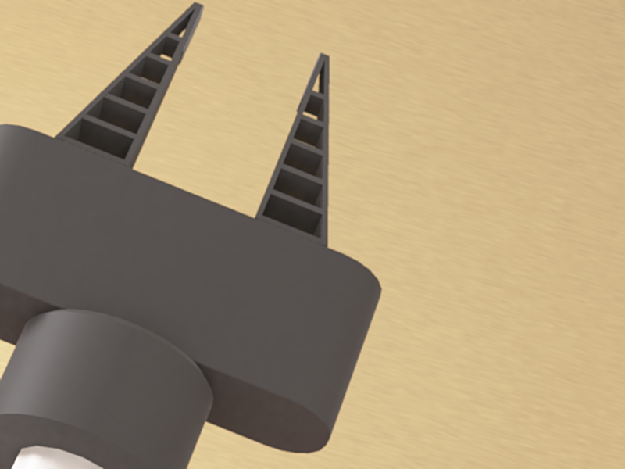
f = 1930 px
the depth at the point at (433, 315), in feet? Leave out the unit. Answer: 6.1
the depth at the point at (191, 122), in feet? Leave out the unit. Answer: 6.3
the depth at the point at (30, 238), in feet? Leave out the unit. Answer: 2.3
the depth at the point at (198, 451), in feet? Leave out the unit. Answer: 5.9
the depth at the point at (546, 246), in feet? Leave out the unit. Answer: 6.2
